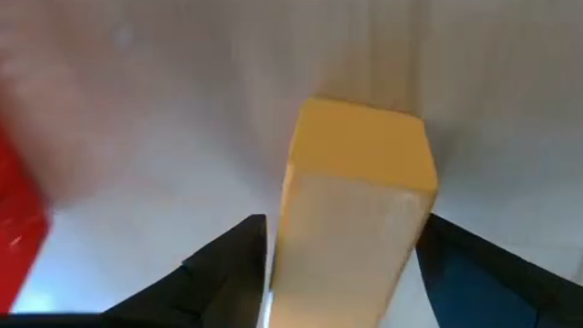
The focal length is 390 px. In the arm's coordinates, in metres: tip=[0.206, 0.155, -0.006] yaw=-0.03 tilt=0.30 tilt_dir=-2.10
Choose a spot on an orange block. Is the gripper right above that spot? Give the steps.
Orange block: pixel (352, 235)
Going straight down, the gripper lands at: (346, 234)
Offset right in the image ≈ 0.001 m
Offset up in the image ≈ 0.019 m
Image right, in the arm's axes = (cos(yaw), sin(yaw)) = (cos(-0.03), sin(-0.03)) = (1.000, -0.030)
Image up, in the arm's axes = (-sin(yaw), cos(yaw)) = (0.030, 1.000)
Move = offset right * image right + offset up * image up = 0.001 * (1.000, -0.030) + 0.019 * (0.030, 1.000) = (0.002, 0.019) m
Goal = tip + move = (0.206, 0.155) + (0.002, 0.019) = (0.208, 0.174) m
Length of the move = sqrt(0.002^2 + 0.019^2) = 0.019 m
Lined up (within 0.02 m)? 0.019 < 0.02, so yes
